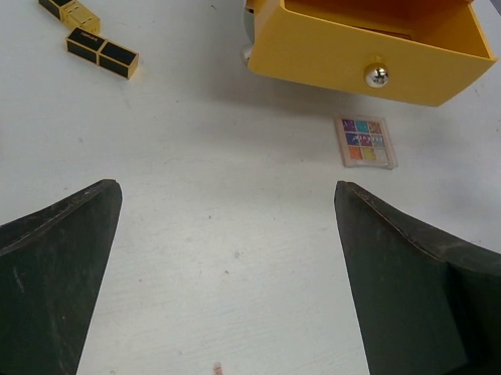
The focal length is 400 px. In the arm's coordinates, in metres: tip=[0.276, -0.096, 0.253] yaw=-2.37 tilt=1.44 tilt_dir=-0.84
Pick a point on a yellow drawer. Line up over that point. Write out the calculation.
Yellow drawer: pixel (304, 45)
Going straight down, the gripper lands at: (149, 300)
Gap right in the image: about 0.089 m
Gap up in the image: about 0.187 m
Image right, in the arm's axes = (cos(yaw), sin(yaw)) = (cos(-2.37), sin(-2.37)) = (-0.717, -0.697)
Image up, in the arm's axes = (-sin(yaw), cos(yaw)) = (0.697, -0.717)
Move = gap right * image right + gap up * image up = 0.089 * (-0.717, -0.697) + 0.187 * (0.697, -0.717) = (0.067, -0.196) m
Target = tip + move = (0.276, -0.096) + (0.067, -0.196) = (0.343, -0.292) m
Distance to move = sqrt(0.067^2 + (-0.196)^2) = 0.207 m
Lined up to begin with (within 0.02 m)? 0.207 >= 0.02, so no
